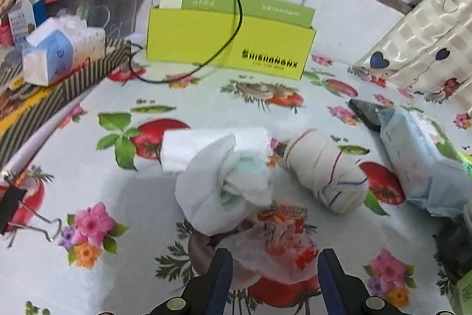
<question>Someone ordered these by distance from the lens, farthest first: the cream roll, then the phone. Is that correct or wrong?
A: correct
B: wrong</question>
<answer>B: wrong</answer>
<question>If the camera fired its flash, would the phone catch less of that light than the cream roll?
A: no
B: yes</question>
<answer>B: yes</answer>
<question>With pixel columns counted from the left edge, is the centre column minus the phone's column positive or negative?
A: positive
B: negative</question>
<answer>B: negative</answer>
